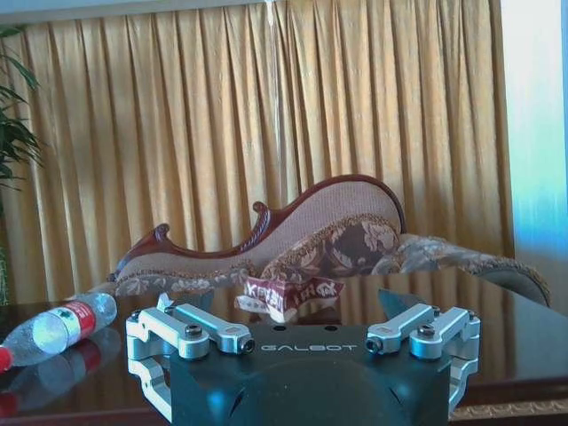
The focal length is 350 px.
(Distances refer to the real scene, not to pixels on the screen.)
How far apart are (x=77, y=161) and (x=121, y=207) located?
1.460ft

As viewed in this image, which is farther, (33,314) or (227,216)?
(227,216)

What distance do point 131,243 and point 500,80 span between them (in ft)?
9.526

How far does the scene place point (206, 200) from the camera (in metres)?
2.492

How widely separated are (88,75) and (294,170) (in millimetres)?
1613

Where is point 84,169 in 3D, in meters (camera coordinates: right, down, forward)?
(-1.414, -0.334, 2.494)

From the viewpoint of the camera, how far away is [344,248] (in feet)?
5.540

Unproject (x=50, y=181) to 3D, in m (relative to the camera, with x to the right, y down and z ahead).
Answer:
(-1.670, -0.245, 2.499)

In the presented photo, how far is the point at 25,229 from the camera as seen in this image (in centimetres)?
250.6

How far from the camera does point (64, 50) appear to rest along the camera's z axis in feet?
8.000

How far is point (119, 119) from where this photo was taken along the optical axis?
2.475m

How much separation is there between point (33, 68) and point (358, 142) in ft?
7.764

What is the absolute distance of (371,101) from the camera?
250.1 cm

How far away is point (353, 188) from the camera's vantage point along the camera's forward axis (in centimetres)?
193.7

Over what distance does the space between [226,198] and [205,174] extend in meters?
0.227

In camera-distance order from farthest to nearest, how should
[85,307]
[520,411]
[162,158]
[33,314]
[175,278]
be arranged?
[162,158] → [175,278] → [33,314] → [85,307] → [520,411]

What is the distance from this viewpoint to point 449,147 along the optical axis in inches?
98.45

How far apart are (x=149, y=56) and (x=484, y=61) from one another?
238.4 cm

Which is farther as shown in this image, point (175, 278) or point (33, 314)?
point (175, 278)

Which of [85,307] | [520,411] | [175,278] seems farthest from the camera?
[175,278]

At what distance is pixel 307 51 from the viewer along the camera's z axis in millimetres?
2472

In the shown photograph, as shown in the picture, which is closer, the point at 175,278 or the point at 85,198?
the point at 175,278

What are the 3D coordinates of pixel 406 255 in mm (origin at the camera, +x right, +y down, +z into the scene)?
(578, 184, 1600)
